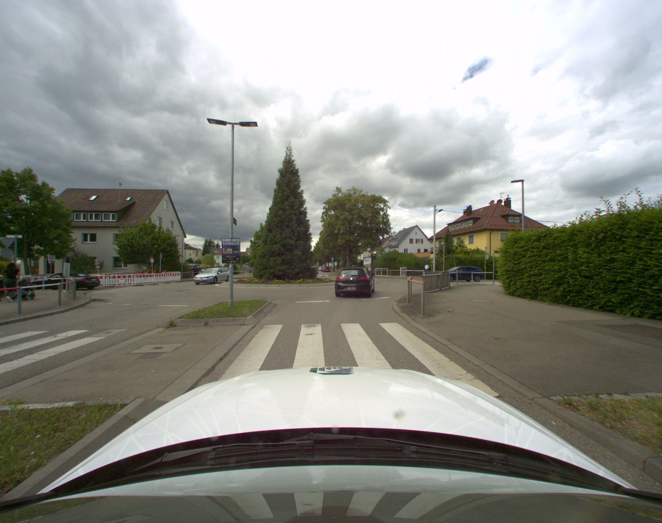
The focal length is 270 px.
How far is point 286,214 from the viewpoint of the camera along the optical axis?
23.1 meters

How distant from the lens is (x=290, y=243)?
2233cm

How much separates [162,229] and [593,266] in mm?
39110

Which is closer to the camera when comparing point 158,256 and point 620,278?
point 620,278

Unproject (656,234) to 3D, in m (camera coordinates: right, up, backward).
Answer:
(7.36, 0.61, -6.12)

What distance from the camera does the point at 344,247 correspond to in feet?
148

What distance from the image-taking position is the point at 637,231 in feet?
21.3

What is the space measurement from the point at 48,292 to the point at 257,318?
17.9 metres

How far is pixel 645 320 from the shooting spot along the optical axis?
6.23m

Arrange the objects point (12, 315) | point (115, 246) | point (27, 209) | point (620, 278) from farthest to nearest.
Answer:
point (115, 246)
point (27, 209)
point (12, 315)
point (620, 278)

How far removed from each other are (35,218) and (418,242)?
70.0 metres

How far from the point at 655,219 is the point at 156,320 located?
12943 mm

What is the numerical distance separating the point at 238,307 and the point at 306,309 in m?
2.26

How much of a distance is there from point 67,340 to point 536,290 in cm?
1402

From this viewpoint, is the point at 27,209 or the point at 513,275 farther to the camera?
the point at 27,209

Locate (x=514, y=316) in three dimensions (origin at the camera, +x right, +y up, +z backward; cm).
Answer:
(482, -144, -706)

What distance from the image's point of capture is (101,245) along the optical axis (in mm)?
33398

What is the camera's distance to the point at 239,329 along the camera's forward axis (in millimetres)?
6424

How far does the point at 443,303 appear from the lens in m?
9.39

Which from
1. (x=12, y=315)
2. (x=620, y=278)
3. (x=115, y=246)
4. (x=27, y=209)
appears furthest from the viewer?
(x=115, y=246)

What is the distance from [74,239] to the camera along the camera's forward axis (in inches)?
1312

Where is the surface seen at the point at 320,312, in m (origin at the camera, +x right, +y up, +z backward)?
(-0.33, -1.64, -8.56)

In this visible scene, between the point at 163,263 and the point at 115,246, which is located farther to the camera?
the point at 115,246
